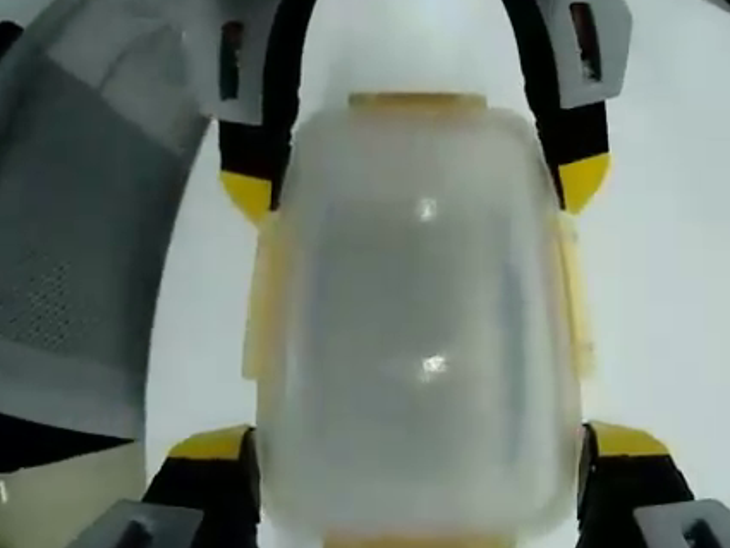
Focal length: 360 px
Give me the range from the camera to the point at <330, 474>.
13.2 centimeters.
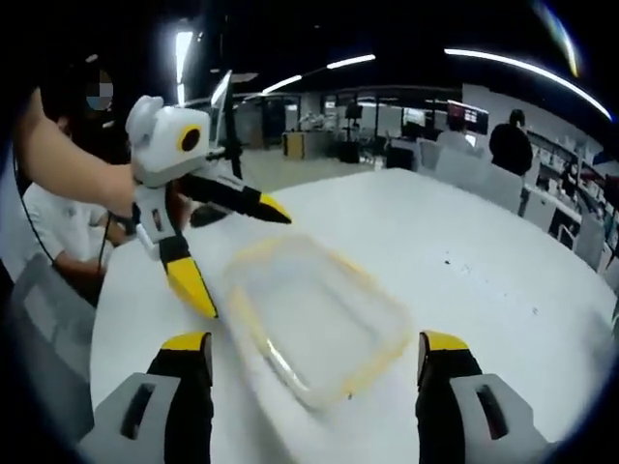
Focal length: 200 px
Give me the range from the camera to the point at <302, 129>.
503.4 centimeters.
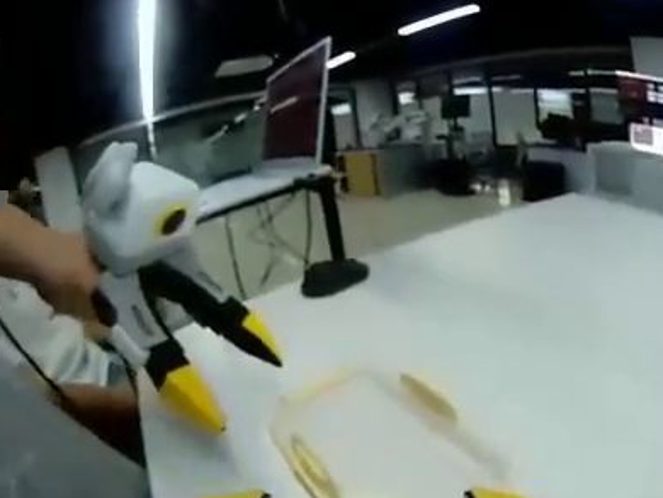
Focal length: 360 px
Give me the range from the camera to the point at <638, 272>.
40.0 centimeters.
